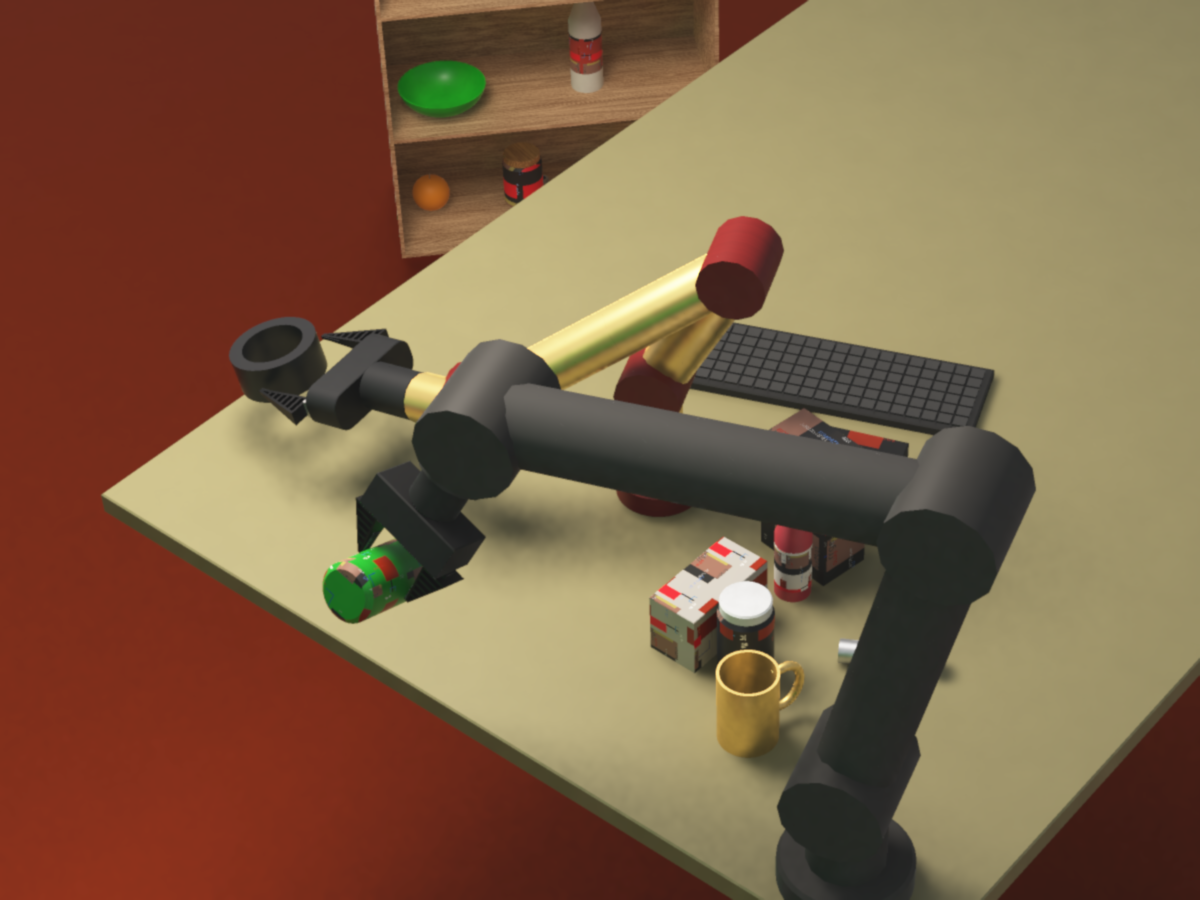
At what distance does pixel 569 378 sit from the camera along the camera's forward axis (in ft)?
9.251

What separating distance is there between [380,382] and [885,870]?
2.735 ft

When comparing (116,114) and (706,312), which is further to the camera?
(116,114)

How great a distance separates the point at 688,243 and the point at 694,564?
0.704m

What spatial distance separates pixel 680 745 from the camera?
2.700 metres

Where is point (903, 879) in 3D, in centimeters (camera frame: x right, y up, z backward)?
(29.8, -42.2, -250.9)

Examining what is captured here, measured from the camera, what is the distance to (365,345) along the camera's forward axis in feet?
9.825

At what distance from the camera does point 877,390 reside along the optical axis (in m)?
3.111

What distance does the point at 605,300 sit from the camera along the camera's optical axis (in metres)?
3.291

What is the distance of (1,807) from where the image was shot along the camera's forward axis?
12.404ft

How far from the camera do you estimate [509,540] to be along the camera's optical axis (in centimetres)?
295.2

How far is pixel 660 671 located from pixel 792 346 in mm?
569

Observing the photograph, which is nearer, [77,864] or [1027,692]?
[1027,692]

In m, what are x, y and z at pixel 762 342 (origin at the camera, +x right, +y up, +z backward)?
(0.203, 0.134, -3.187)

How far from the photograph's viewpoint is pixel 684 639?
9.047 ft

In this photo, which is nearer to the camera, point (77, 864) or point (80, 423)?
point (77, 864)

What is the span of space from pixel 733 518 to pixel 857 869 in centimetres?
58.9
